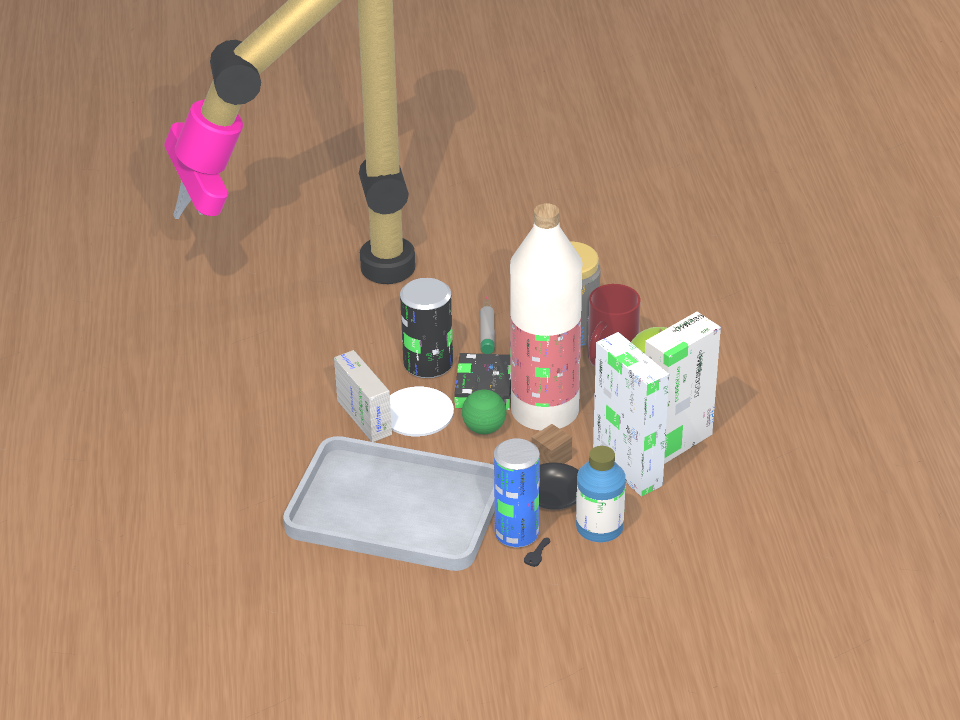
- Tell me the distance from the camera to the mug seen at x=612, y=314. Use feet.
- 8.5 ft.
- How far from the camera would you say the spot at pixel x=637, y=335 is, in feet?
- Maybe 8.5 ft.
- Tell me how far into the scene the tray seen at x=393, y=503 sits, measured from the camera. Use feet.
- About 8.0 ft.
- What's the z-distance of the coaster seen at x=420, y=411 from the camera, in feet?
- Approximately 8.5 ft.
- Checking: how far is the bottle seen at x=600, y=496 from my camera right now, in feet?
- The depth is 7.7 ft.
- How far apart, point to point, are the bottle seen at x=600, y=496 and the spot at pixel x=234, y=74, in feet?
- Estimated: 2.3 ft.
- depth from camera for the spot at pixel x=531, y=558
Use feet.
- I'd estimate 7.8 ft.
